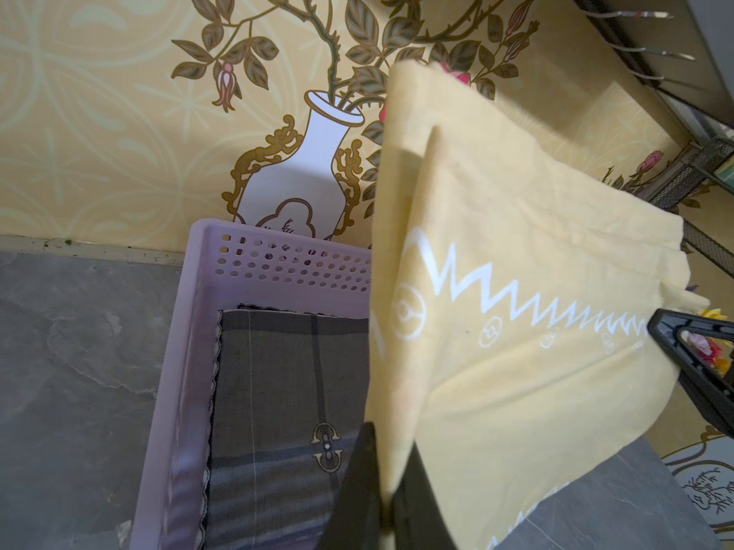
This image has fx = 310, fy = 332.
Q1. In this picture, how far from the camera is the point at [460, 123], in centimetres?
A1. 10.5 cm

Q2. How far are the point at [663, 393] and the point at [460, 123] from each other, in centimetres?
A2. 23.8 cm

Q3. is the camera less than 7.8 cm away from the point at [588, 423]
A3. no

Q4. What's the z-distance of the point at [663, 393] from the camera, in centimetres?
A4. 20.7 cm

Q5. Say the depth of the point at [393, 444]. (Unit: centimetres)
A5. 7.3 cm

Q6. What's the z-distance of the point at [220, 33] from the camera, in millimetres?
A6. 244 mm

